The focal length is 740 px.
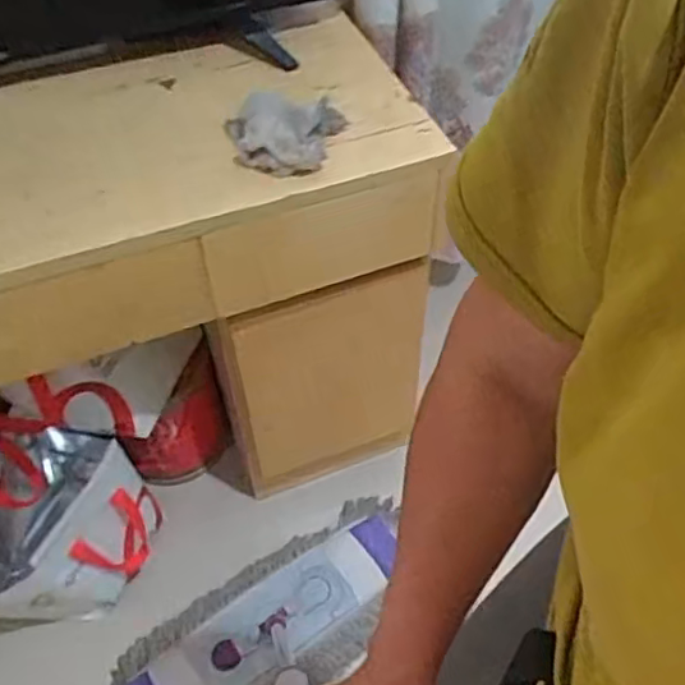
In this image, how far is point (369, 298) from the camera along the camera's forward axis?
3.628ft

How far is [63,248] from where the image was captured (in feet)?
2.686

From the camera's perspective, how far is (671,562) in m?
0.209

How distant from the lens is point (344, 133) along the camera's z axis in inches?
36.15

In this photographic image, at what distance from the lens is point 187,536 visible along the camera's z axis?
1.415 meters

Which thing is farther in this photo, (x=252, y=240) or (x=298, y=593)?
(x=298, y=593)

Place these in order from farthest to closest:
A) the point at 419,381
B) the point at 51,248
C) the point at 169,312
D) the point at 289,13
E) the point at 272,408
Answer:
1. the point at 419,381
2. the point at 272,408
3. the point at 289,13
4. the point at 169,312
5. the point at 51,248

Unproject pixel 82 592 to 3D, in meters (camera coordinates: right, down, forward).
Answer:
(-0.415, 0.399, 1.212)

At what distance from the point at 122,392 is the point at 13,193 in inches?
14.76

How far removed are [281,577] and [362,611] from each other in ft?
0.504

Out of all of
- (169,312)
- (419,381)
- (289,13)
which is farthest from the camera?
(419,381)

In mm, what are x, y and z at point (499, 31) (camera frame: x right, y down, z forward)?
(258, -513, 1202)

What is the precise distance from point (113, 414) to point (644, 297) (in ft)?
3.631

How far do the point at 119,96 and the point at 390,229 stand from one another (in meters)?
0.411

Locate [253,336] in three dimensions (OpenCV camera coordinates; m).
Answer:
(-0.124, -0.008, 1.049)

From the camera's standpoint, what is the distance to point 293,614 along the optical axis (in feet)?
4.116

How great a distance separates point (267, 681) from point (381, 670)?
854 millimetres

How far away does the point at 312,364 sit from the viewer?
1.178 m

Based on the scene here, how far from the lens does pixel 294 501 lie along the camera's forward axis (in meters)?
1.429

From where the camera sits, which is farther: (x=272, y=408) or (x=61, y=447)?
(x=61, y=447)

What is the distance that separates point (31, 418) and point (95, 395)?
0.107 metres

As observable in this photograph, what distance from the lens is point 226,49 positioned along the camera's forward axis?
1.055 m

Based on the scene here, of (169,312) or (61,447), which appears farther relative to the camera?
(61,447)
